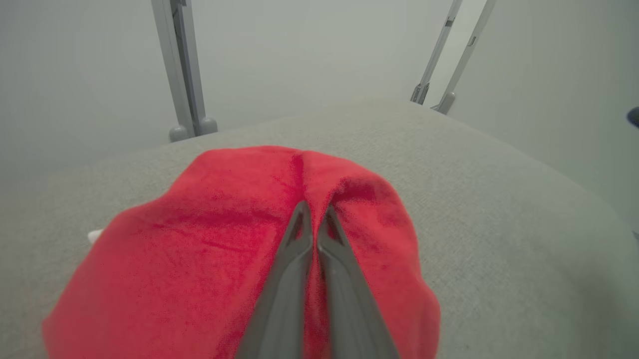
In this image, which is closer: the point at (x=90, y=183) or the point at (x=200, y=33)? The closer one is the point at (x=90, y=183).
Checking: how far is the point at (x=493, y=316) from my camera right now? About 19.5 cm from the camera.
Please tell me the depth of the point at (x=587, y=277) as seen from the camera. 25.3 cm.
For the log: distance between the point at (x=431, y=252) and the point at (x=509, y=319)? Just about 7.9 cm.
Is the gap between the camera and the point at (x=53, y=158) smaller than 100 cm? Yep
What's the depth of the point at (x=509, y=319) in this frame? About 19.7 cm.
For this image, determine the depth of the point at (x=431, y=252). About 22.8 cm from the camera.
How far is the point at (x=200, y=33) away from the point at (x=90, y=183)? Around 41.9 cm, point to point.
